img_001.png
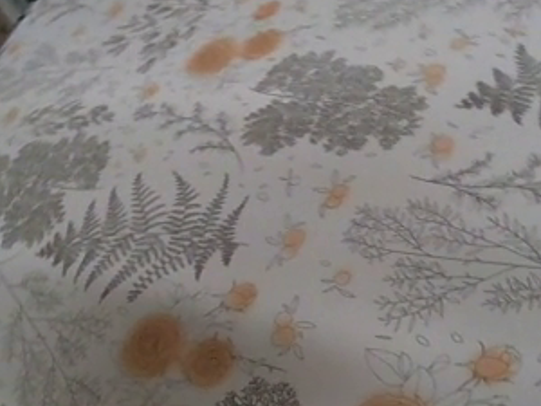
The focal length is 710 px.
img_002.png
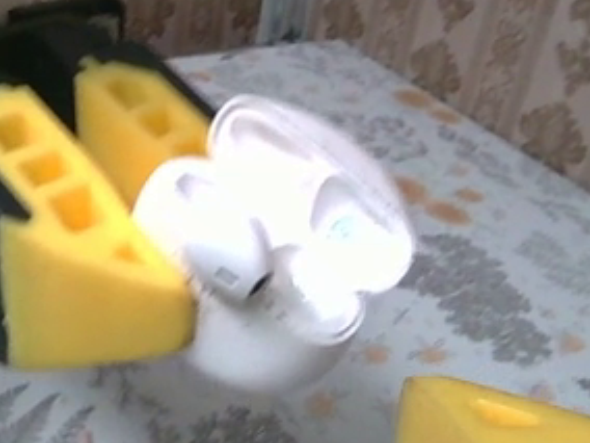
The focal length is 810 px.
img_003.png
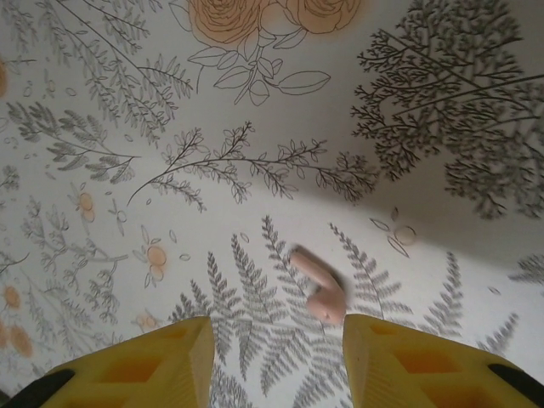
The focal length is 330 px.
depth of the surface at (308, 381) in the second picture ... 158 mm
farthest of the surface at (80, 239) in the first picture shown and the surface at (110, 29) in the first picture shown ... The surface at (110, 29) in the first picture shown
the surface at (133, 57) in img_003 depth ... 157 mm
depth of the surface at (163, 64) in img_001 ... 557 mm
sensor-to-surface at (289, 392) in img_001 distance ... 333 mm
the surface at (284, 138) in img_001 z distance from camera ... 447 mm
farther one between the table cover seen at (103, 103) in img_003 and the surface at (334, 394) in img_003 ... The table cover seen at (103, 103) in img_003
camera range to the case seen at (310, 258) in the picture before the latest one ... 157 mm
